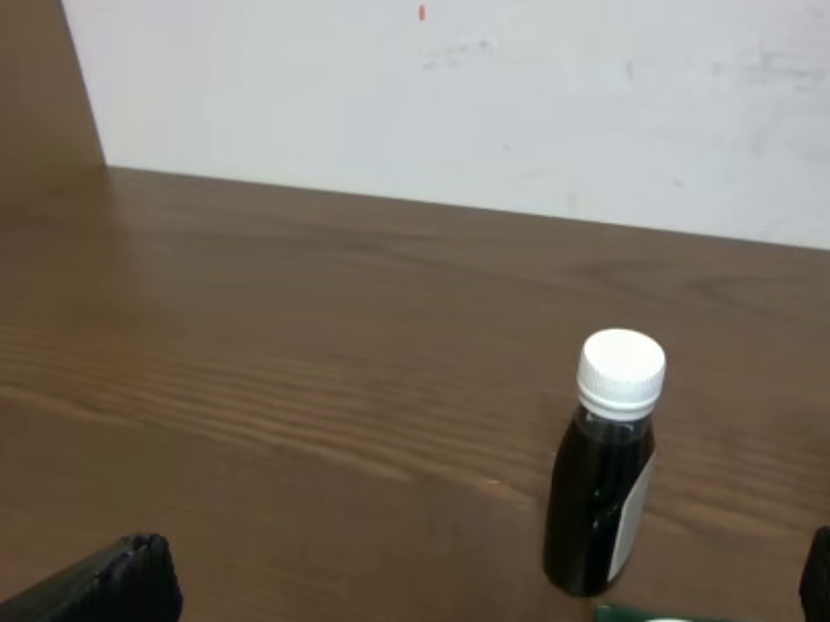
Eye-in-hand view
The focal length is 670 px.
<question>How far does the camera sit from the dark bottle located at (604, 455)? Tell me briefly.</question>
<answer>The dark bottle located at (604, 455) lies at roughly 243 millimetres from the camera.</answer>
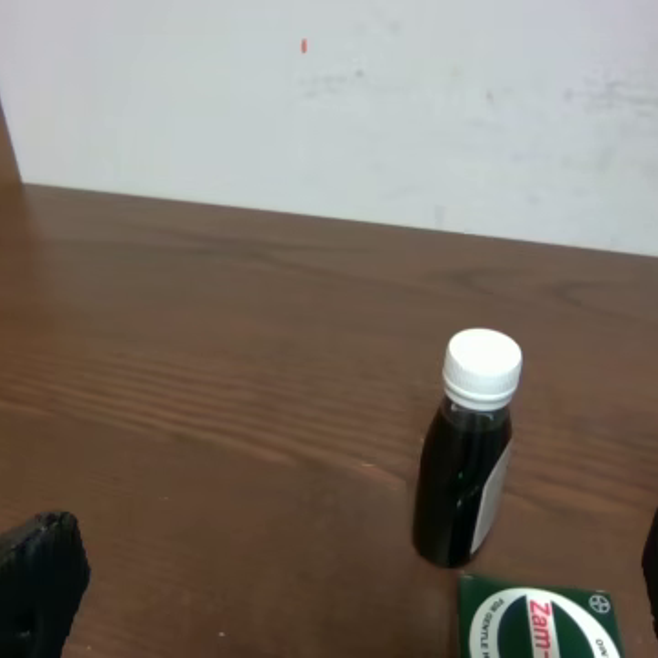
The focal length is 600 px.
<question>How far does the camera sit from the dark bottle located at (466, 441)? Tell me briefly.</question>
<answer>The dark bottle located at (466, 441) lies at roughly 240 millimetres from the camera.</answer>
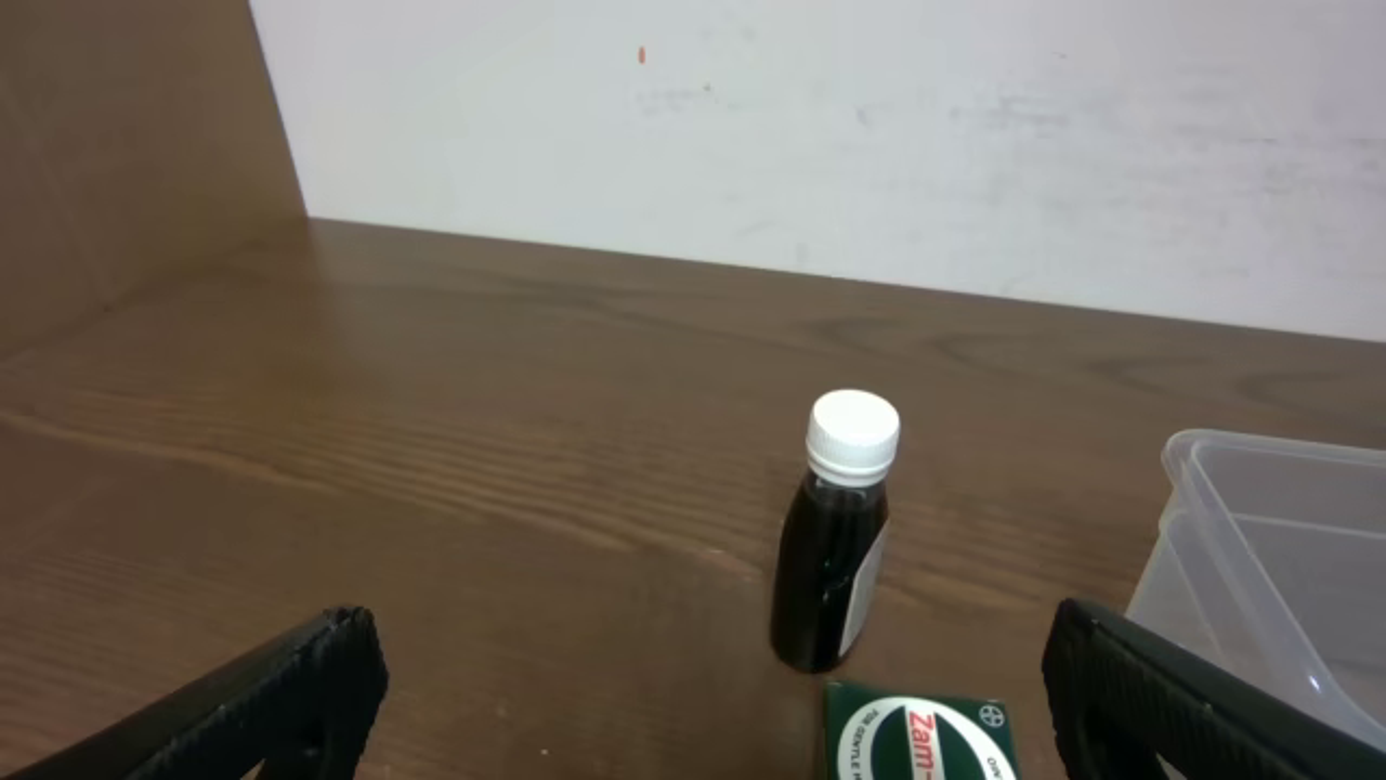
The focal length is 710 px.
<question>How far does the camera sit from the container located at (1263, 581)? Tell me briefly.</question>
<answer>The container located at (1263, 581) lies at roughly 195 millimetres from the camera.</answer>
